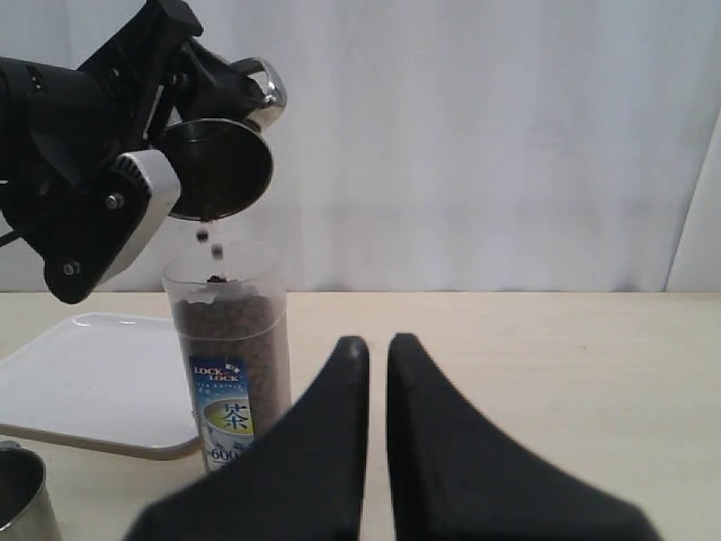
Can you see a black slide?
Nope.
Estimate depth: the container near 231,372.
The estimated depth of the container near 231,372 from the camera is 371 mm.
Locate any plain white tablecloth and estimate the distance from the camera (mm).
I'd need a view that shows the plain white tablecloth, and this one doesn't.
